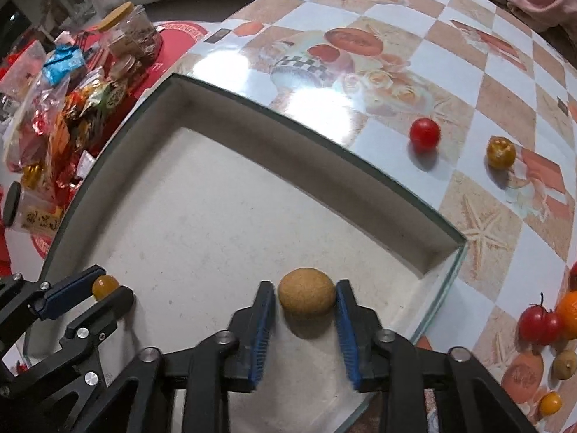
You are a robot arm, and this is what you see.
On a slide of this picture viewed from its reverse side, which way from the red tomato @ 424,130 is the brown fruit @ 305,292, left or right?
right

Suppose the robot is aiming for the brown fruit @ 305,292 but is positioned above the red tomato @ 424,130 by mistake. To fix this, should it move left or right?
left

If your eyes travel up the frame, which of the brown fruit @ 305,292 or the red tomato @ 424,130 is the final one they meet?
the red tomato

